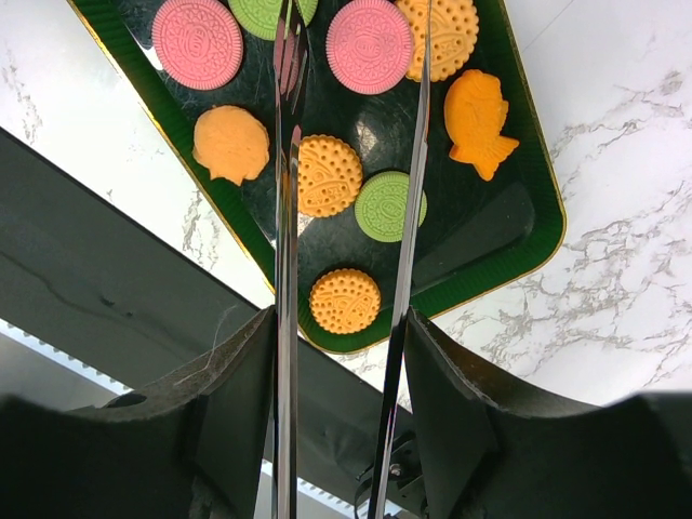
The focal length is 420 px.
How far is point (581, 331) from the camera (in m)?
0.33
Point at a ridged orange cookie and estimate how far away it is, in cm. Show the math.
Pixel: (344, 297)
Opposite edges: (310, 301), (380, 301)
Size in the image = 380 − 310 = 70 px
True size ≈ 4.6 cm
Distance = focal length × true size / size in the image = 420 × 4.6 / 70 = 27.6 cm
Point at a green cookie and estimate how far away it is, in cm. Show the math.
Pixel: (381, 202)
Opposite edges: (376, 238), (384, 172)
Size in the image = √((384 − 376)² + (238 − 172)²) = 66 px
True size ≈ 4.2 cm
Distance = focal length × true size / size in the image = 420 × 4.2 / 66 = 26.7 cm
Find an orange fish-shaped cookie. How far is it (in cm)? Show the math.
Pixel: (477, 108)
Opposite edges: (472, 71), (488, 180)
Size in the image = √((488 − 472)² + (180 − 71)²) = 110 px
True size ≈ 6.3 cm
Distance = focal length × true size / size in the image = 420 × 6.3 / 110 = 24.1 cm
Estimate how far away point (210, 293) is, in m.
0.29
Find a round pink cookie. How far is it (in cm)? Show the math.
Pixel: (196, 32)
Opposite edges: (154, 44), (242, 44)
Size in the image = 242 − 154 = 88 px
True size ≈ 4.4 cm
Distance = focal length × true size / size in the image = 420 × 4.4 / 88 = 21.0 cm
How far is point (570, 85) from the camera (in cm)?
24.6
